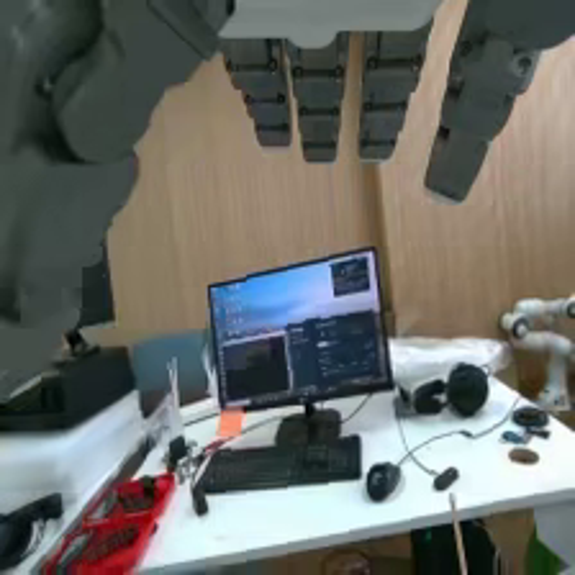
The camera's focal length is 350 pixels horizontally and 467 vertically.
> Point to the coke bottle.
The camera can't see the coke bottle from here.
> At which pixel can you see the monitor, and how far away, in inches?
(301,337), 42.6 inches
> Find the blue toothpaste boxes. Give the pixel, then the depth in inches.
I can't tell, because I don't see any blue toothpaste boxes.
